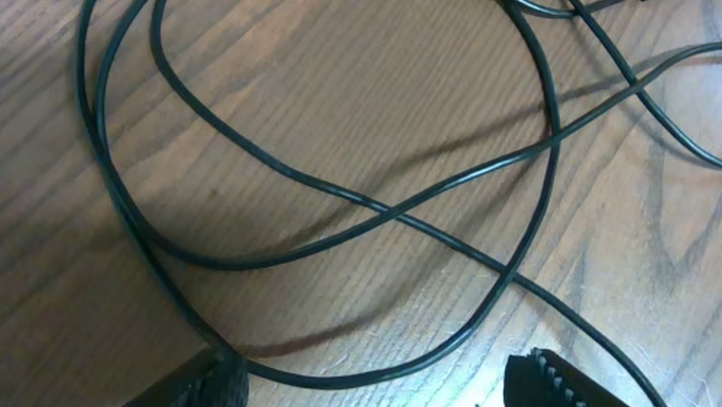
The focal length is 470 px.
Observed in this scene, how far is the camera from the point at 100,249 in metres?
0.204

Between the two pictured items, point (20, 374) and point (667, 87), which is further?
point (667, 87)

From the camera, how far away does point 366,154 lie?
23.0 centimetres

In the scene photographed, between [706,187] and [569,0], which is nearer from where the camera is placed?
[706,187]

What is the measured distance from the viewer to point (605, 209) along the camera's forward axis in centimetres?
23.9

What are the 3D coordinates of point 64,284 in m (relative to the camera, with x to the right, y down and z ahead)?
(-0.124, 0.034, 0.199)

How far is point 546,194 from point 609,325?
71mm

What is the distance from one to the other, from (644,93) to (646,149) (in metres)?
0.032

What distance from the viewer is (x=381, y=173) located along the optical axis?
0.229 m

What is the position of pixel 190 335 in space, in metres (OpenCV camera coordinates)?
(-0.072, 0.056, 0.199)

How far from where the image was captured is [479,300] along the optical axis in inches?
8.59

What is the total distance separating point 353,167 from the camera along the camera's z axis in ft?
0.747

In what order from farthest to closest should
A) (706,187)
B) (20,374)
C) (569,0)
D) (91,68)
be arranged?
(569,0)
(706,187)
(91,68)
(20,374)

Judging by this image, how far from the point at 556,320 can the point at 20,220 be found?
243 millimetres

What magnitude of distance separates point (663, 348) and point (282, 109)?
221mm

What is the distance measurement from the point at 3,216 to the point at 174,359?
0.095 meters

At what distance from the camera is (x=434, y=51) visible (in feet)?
0.820

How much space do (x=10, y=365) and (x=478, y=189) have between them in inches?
8.44

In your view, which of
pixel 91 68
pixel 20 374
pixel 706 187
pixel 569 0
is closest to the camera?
pixel 20 374

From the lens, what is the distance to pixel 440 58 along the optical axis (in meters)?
0.249

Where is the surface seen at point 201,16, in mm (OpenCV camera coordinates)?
(-79, -93, 239)

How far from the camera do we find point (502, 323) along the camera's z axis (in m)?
0.217
